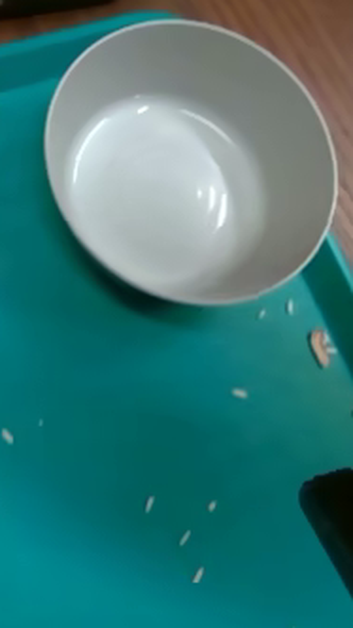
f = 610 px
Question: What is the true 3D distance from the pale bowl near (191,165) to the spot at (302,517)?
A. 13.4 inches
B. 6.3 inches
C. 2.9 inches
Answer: B

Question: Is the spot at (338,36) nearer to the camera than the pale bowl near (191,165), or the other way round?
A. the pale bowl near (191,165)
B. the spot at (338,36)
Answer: A

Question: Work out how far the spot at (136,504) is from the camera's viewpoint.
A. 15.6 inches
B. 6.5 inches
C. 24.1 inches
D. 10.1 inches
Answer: D

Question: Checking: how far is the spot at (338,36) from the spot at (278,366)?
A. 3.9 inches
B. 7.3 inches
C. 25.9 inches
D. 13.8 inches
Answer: B

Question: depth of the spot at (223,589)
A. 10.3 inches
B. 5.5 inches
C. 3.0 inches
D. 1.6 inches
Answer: A

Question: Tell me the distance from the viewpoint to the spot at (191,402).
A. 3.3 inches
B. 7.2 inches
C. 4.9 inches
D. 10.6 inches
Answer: D

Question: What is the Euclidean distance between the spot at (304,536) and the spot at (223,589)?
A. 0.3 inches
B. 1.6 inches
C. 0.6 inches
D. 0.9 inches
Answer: B

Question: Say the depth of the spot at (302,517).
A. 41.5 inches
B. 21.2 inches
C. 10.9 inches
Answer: C

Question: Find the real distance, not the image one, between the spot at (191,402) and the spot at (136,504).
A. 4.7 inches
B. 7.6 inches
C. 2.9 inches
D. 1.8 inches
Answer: D

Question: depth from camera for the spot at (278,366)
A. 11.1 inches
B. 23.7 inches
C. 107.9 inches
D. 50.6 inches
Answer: A

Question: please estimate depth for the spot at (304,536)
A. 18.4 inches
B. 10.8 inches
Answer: B

